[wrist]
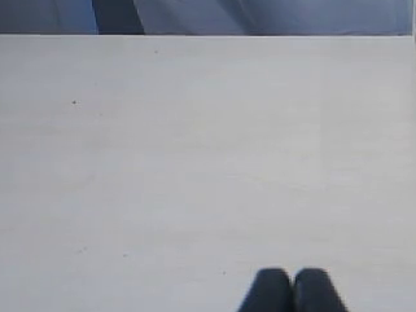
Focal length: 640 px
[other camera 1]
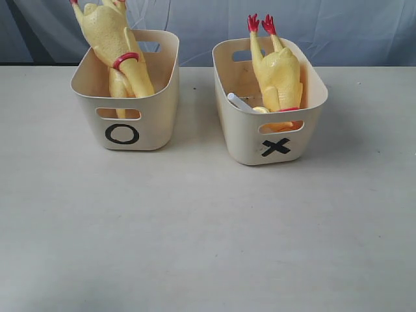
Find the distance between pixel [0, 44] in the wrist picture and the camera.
73.3 cm
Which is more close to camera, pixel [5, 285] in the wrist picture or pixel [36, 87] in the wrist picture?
Pixel [5, 285] in the wrist picture
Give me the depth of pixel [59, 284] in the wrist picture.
40.6 cm
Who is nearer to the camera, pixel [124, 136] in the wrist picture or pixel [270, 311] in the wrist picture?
Pixel [270, 311] in the wrist picture
